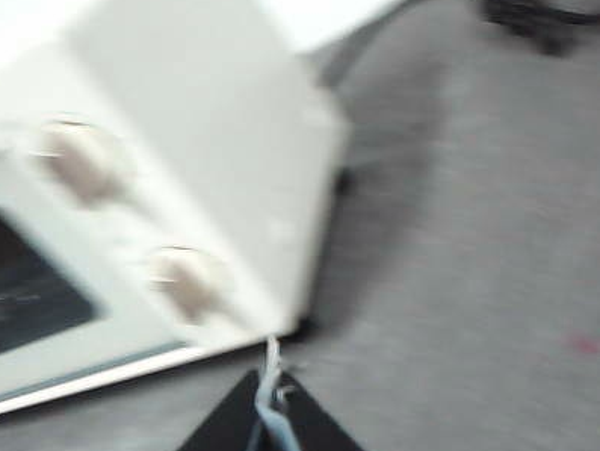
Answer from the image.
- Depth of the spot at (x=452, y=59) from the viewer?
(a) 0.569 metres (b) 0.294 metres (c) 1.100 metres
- (a)
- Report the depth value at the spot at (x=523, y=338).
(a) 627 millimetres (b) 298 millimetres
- (b)
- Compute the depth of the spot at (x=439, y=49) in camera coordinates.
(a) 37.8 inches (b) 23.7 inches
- (b)
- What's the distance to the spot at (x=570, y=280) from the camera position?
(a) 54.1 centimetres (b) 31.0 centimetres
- (b)
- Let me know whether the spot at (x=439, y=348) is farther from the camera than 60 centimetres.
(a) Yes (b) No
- (b)
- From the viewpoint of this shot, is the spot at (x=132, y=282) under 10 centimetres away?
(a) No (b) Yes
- (a)
